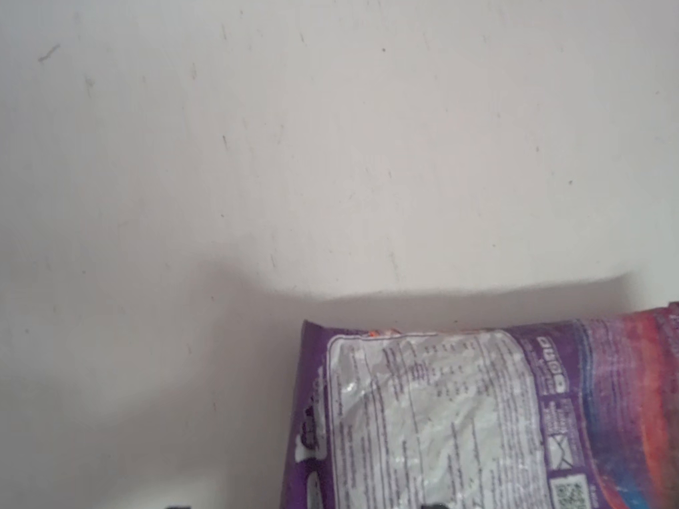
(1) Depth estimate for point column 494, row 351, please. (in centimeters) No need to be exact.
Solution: 14 centimeters
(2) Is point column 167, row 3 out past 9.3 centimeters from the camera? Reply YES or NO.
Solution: YES
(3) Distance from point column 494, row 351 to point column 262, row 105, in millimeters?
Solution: 101 millimeters
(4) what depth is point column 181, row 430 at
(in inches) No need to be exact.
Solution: 5 inches
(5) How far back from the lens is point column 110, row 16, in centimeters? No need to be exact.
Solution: 13 centimeters
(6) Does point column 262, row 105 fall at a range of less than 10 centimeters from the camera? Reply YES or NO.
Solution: NO
